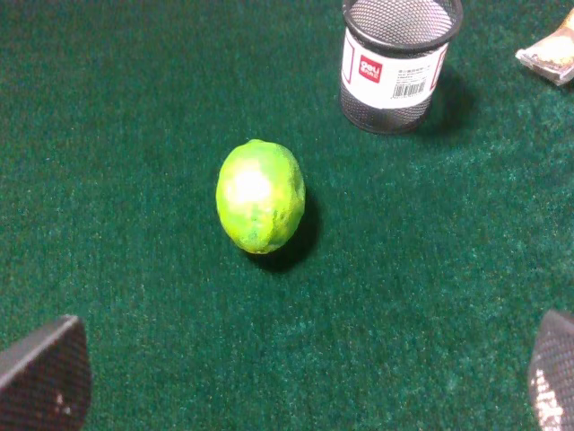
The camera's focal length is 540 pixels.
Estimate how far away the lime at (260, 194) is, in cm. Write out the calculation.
True size ≈ 7.8 cm
Opposite edges: (260, 140), (260, 253)
Size in pixels = 253 − 140 = 113 px
Depth = focal length × true size ÷ size in pixels = 540 × 7.8 ÷ 113 = 37.3 cm
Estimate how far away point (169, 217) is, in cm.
42.1
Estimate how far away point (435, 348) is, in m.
0.37
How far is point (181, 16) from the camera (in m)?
0.55
